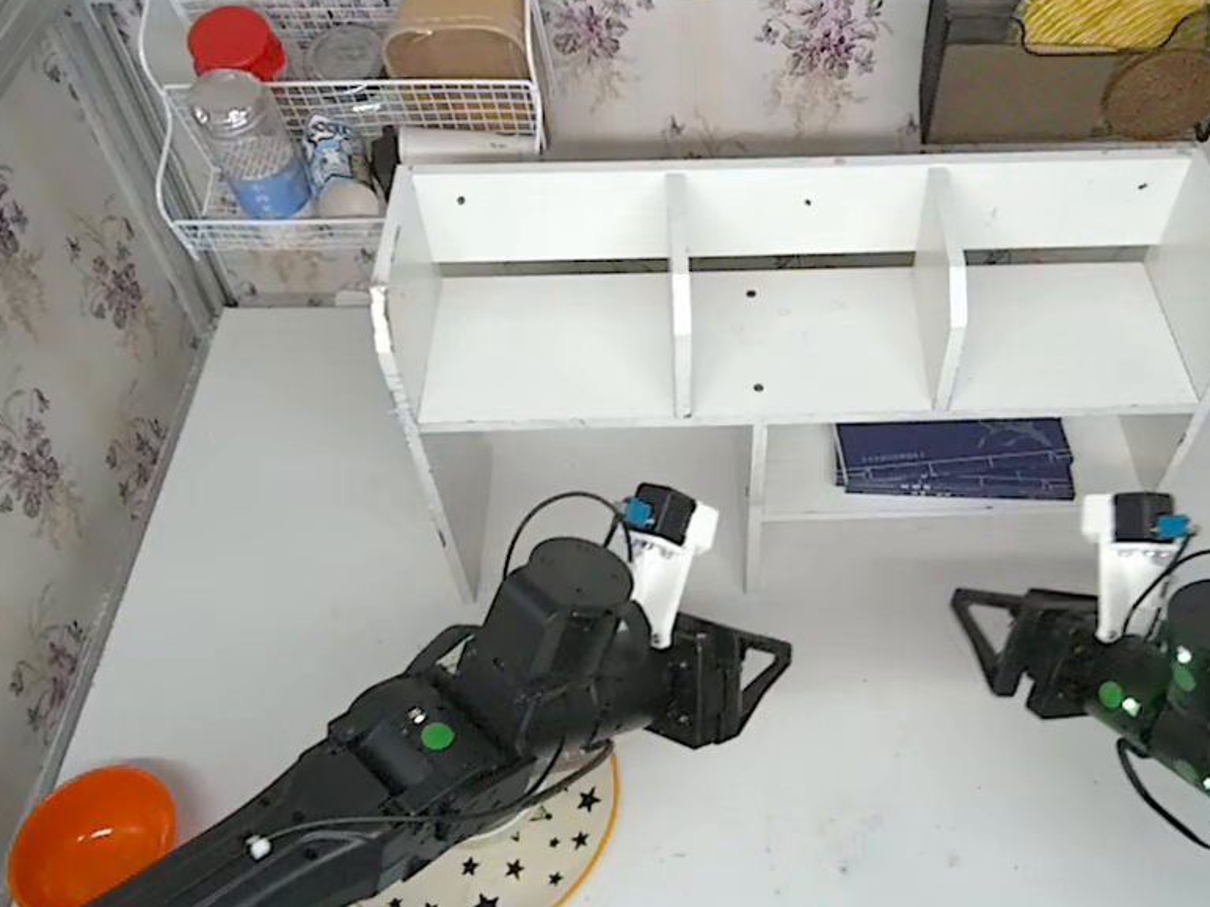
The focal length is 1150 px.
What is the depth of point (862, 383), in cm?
83.1
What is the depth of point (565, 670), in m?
0.585
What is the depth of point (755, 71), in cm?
108.4
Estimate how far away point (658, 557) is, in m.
0.684
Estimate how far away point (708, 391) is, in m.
0.829
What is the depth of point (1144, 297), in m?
0.898
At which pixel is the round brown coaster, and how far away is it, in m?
(1165, 93), 0.989 m
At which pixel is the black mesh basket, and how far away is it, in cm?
(986, 87), 97.4 cm
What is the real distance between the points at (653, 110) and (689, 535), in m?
0.566
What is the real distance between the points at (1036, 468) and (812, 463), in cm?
17.9
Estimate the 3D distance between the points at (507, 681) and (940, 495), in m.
0.448
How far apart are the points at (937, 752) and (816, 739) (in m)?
0.096
